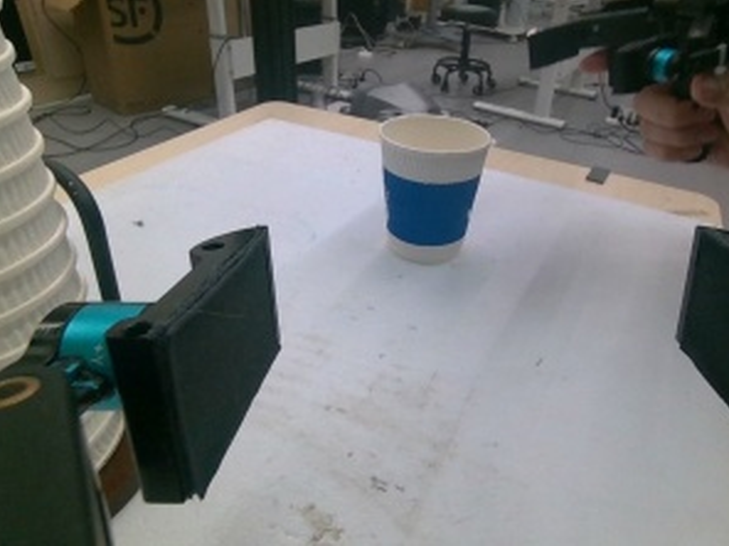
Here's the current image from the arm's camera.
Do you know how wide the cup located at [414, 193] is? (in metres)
Roughly 0.065m.
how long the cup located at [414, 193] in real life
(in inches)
It's about 4.2in long.
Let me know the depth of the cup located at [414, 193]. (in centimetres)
About 36.1cm from the camera.
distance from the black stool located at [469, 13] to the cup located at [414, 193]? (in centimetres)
The distance is about 290.9cm.
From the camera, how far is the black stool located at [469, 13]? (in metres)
The depth is 2.963m.
